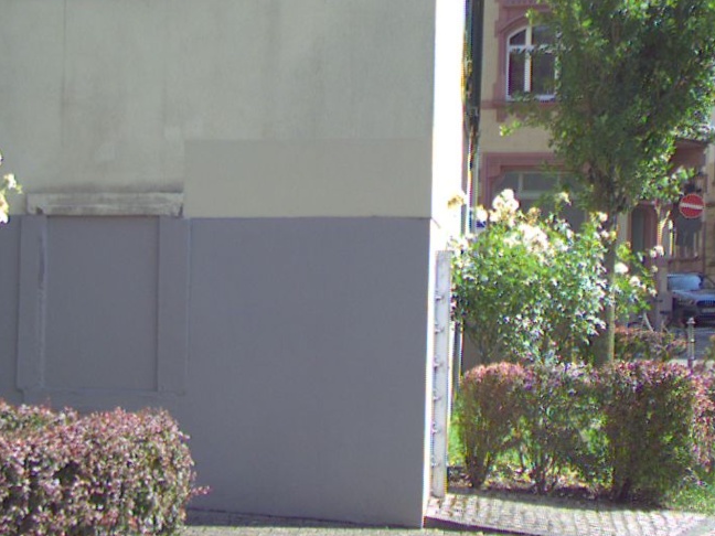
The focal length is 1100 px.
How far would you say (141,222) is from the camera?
649 cm

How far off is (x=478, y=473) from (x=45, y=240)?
323 centimetres

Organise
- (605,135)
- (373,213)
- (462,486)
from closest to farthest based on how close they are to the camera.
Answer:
(373,213) < (462,486) < (605,135)

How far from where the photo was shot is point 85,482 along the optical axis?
21.2 ft

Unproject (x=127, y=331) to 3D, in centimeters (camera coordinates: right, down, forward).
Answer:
(-140, 37, 649)

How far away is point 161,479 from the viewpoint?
640cm

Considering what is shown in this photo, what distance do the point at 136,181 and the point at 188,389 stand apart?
49.0 inches

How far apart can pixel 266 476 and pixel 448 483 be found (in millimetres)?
1229

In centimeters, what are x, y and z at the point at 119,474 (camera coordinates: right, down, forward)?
(-145, 120, 644)

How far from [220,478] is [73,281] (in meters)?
1.46

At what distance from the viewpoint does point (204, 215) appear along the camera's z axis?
6.42 meters

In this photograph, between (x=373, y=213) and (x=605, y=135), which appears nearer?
(x=373, y=213)

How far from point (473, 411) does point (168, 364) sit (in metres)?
2.14

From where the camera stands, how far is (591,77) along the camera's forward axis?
40.3ft

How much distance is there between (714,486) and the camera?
766cm

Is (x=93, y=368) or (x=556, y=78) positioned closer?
(x=93, y=368)

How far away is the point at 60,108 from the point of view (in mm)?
6569

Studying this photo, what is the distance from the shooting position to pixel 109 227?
6.49 meters

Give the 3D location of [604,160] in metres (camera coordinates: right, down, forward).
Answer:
(2.63, -1.12, 12.40)

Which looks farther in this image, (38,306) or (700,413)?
(700,413)

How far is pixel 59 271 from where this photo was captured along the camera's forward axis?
653 cm

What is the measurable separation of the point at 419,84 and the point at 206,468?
8.10 feet

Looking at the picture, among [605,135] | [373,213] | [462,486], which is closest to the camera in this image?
[373,213]
